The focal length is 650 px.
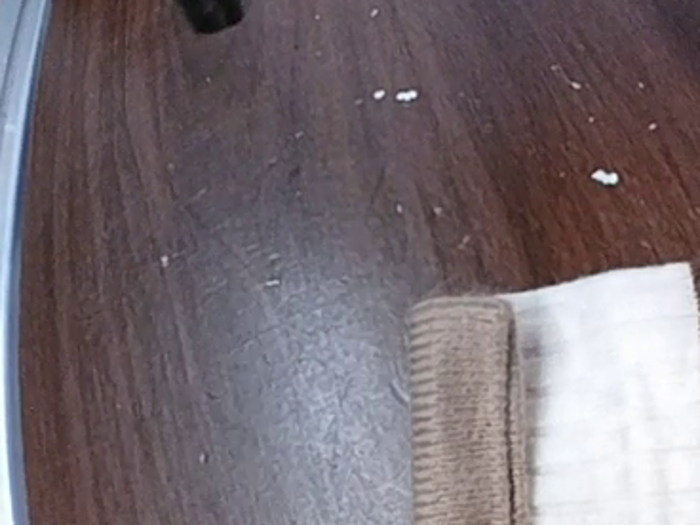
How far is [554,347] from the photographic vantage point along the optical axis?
0.11m

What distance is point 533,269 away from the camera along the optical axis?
11.6 centimetres

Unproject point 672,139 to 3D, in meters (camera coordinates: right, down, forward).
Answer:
(0.063, -0.024, 0.114)

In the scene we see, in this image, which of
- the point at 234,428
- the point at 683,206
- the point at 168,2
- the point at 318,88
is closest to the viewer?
the point at 683,206

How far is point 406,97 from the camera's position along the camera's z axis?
0.473ft

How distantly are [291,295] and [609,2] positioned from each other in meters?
0.10

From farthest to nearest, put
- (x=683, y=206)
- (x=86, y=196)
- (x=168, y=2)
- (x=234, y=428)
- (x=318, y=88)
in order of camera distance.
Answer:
(x=168, y=2)
(x=86, y=196)
(x=318, y=88)
(x=234, y=428)
(x=683, y=206)

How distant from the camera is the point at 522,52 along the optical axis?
0.448 feet

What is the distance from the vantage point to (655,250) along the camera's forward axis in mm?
107

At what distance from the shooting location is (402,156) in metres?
0.14

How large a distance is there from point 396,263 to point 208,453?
0.06 m

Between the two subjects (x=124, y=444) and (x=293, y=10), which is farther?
(x=293, y=10)

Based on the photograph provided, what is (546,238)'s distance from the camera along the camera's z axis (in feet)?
0.38

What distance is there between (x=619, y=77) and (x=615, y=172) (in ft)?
0.08

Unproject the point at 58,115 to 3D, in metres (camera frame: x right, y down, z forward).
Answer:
(-0.102, -0.050, 0.205)

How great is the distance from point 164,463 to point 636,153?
0.383ft

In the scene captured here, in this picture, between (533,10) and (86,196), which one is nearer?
(533,10)

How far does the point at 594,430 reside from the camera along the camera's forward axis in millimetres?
98

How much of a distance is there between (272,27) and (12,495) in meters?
0.15

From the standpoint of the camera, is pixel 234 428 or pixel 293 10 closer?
pixel 234 428

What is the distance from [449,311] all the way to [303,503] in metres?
0.05

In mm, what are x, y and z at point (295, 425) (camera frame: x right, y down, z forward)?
(-11, 31, 123)

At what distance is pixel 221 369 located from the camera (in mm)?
135
